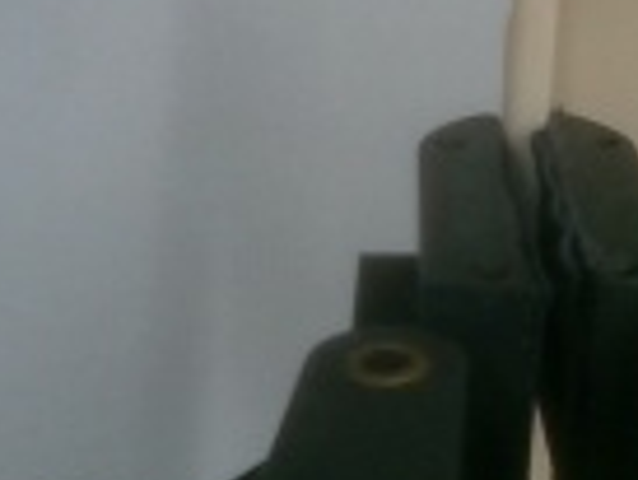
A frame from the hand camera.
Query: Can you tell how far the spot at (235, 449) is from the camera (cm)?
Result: 17.2 centimeters
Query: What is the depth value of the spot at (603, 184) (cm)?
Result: 8.0 centimeters
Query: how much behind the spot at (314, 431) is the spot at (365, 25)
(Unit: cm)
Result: 12.8 centimeters
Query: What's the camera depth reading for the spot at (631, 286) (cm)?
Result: 6.8 centimeters
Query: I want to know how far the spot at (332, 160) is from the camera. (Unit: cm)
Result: 18.5 centimeters
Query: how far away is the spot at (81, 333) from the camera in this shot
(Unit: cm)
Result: 17.3 centimeters
